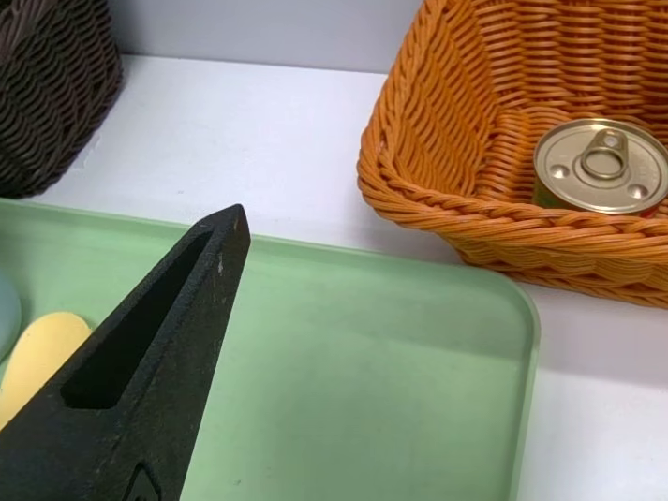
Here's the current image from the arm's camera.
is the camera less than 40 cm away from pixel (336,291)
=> Yes.
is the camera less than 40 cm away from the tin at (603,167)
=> Yes.
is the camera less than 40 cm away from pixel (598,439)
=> Yes.
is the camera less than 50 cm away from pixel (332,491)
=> Yes.
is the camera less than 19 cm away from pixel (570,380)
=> No.
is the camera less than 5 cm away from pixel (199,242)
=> No.
